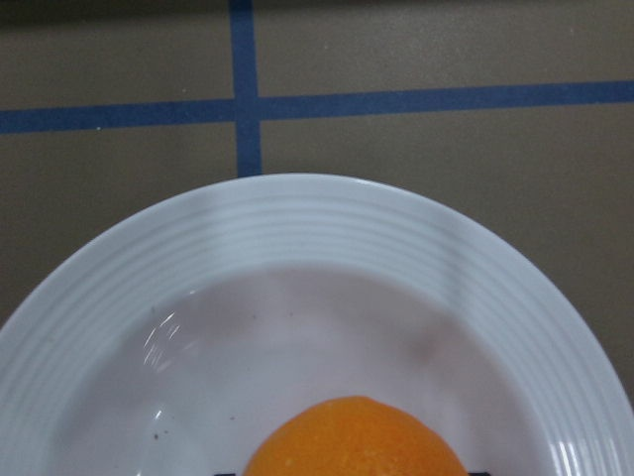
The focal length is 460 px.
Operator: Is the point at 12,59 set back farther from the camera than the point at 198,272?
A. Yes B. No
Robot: A
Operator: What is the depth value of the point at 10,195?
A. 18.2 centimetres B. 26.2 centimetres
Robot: A
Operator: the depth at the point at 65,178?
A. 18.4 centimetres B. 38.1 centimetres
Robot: A
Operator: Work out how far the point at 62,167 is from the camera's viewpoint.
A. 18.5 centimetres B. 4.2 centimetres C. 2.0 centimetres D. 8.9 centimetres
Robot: A
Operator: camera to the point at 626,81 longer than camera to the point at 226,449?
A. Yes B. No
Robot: A
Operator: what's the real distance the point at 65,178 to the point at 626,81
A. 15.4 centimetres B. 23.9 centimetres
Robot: B
